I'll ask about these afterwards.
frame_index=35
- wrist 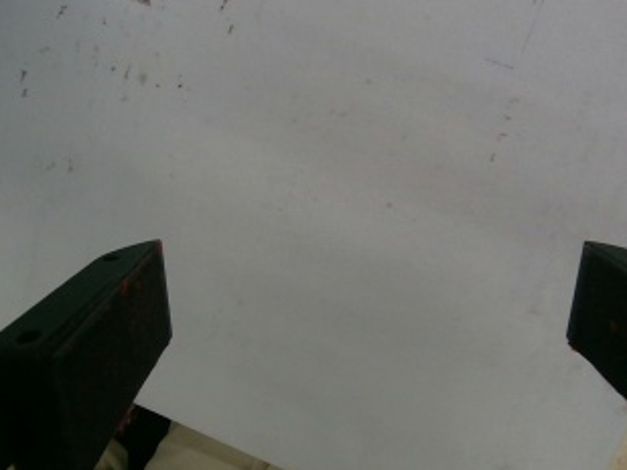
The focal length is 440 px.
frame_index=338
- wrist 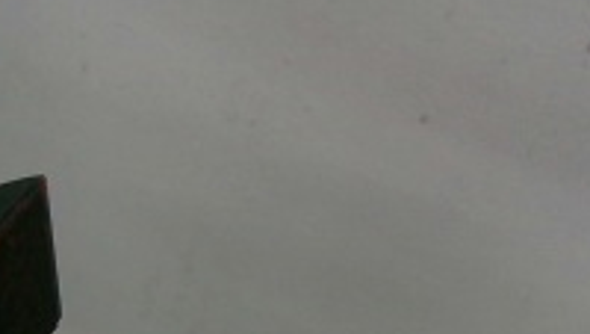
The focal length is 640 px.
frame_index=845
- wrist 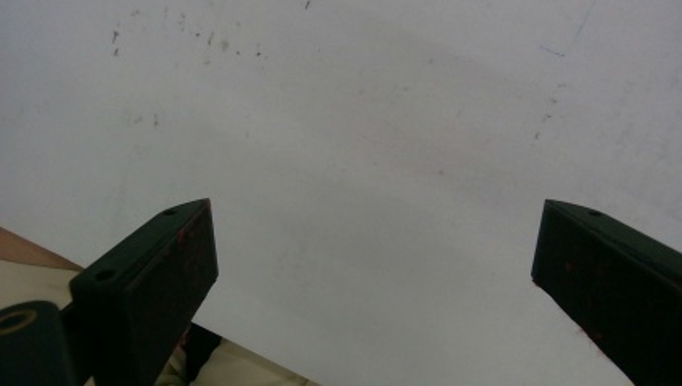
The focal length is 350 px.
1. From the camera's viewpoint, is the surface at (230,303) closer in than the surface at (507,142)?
No
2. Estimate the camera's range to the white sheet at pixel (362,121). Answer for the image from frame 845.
Looks like 225 millimetres.
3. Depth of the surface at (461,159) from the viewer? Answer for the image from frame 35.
Maybe 238 millimetres.
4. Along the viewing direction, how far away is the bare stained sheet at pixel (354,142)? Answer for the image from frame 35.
247 millimetres or so.
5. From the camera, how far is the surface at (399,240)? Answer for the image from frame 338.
About 237 millimetres.
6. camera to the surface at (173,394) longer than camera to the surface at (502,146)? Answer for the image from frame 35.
Yes
